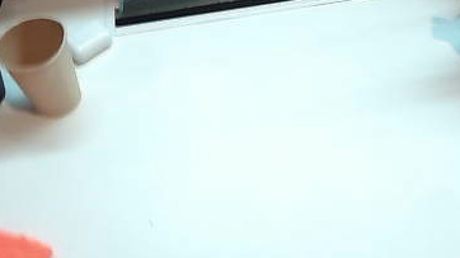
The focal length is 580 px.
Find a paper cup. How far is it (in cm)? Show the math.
Position in the image: (34, 54)
Edges: (25, 20), (50, 115)
Size in pixels = √((50 - 25)² + (115 - 20)²) = 98 px
Actual size ≈ 10.4 cm
Depth = focal length × actual size / size in pixels = 580 × 10.4 / 98 = 61.6 cm
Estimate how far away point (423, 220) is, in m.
0.500
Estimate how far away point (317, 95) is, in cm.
60.5
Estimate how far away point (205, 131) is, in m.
0.592
